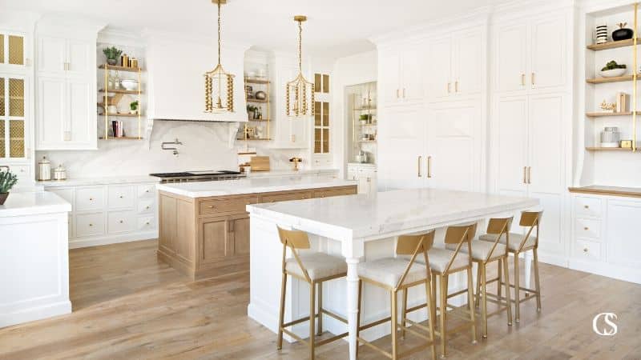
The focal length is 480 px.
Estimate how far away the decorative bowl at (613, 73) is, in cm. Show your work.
Opposite edges: (599, 73), (626, 70)
Real span: about 27.0 cm
Span in pixels = sqrt((626 - 599)^2 + (73 - 70)^2) = 27 px
Distance = focal length * real span / span in pixels = 480 * 27.0 / 27 = 480.0 cm
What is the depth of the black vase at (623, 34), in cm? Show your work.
Opposite edges: (611, 35), (633, 32)
Real span: about 22.2 cm
Span in pixels = sqrt((633 - 611)^2 + (35 - 32)^2) = 22 px
Distance = focal length * real span / span in pixels = 480 * 22.2 / 22 = 484.4 cm
